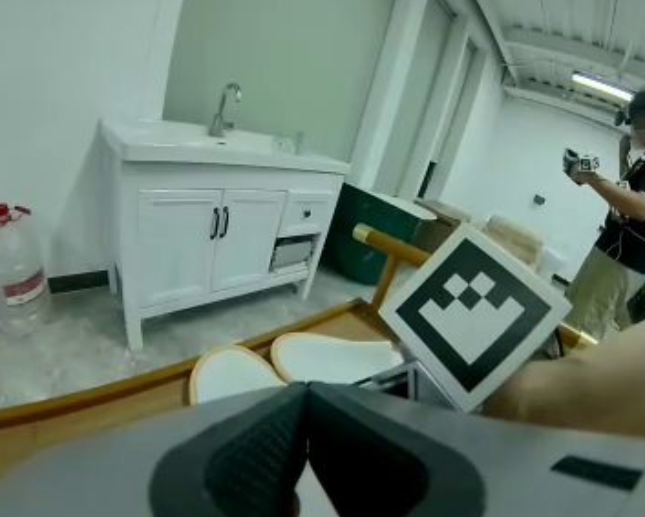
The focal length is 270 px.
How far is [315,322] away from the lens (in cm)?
41.2

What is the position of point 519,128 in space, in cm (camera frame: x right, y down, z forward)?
(310.5, -196.9, 360.2)

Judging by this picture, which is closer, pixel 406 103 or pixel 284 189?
pixel 284 189

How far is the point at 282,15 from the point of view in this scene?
120.1 cm

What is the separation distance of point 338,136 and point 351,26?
0.793 meters

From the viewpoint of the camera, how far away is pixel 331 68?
63.80 inches

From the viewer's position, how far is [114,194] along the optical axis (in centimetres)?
74.0

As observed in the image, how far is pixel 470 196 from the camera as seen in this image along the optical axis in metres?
4.289

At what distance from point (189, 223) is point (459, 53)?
3.106 meters

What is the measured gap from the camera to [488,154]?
396.6 cm

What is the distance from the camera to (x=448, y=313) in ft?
0.395

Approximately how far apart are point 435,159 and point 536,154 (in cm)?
188.1

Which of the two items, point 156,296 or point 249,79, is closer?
point 156,296

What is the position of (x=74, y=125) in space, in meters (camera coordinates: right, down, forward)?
(-0.971, -0.526, 0.770)

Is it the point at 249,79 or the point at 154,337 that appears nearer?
the point at 154,337

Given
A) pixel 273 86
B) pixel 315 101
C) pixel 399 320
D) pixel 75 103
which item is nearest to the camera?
pixel 399 320

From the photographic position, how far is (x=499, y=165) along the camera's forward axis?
3913mm

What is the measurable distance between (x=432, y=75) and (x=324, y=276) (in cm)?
236.8

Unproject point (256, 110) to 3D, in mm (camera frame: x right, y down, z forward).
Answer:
(-363, -843, 1414)

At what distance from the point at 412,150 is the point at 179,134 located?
2.530 meters

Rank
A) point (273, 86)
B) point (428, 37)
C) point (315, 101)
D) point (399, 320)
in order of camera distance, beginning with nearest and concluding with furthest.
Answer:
1. point (399, 320)
2. point (273, 86)
3. point (315, 101)
4. point (428, 37)

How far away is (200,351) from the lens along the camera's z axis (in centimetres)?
105.6

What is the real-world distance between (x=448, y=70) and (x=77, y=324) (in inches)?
142.18
